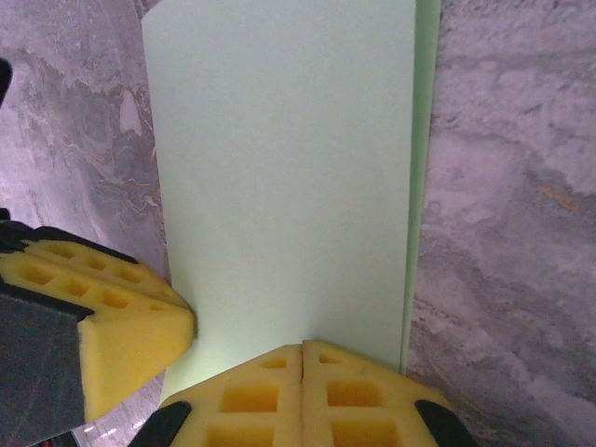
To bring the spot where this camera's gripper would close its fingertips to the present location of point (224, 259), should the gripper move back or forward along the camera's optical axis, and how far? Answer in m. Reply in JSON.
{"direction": "forward", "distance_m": 0.023}

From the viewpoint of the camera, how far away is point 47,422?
10.7 centimetres

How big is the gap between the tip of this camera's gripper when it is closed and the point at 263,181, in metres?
0.048

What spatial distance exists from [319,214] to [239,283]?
0.136 ft

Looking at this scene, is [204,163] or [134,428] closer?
[204,163]

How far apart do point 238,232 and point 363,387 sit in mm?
57

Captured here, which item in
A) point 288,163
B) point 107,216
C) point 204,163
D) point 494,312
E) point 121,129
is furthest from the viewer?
point 107,216

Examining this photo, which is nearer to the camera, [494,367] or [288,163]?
[494,367]

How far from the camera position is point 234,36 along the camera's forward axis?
0.319 ft

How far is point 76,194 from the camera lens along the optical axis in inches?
8.55

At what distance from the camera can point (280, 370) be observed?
3.00 inches

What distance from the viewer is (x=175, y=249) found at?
139mm

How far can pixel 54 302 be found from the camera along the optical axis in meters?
0.103

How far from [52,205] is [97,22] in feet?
0.514

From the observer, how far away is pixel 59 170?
0.778ft

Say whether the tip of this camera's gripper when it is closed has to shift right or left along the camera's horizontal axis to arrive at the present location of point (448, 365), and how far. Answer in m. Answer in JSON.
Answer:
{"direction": "right", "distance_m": 0.027}

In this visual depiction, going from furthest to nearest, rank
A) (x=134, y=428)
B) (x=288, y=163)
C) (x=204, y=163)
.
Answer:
(x=134, y=428) → (x=204, y=163) → (x=288, y=163)

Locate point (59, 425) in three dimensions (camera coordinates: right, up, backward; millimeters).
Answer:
(-72, -60, -108)

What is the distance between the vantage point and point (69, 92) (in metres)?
0.199

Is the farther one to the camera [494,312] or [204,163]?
[204,163]

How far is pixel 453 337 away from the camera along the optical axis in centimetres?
6.8

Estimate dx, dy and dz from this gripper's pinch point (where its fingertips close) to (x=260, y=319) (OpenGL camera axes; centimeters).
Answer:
(-1.3, 0.7, -1.5)

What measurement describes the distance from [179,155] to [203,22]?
0.043 meters

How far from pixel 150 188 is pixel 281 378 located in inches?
4.09

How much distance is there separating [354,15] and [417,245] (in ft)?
0.155

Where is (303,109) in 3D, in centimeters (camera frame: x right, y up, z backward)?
(0.1, 2.7, -8.5)

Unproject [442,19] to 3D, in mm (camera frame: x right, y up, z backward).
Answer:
(24, 34, -61)
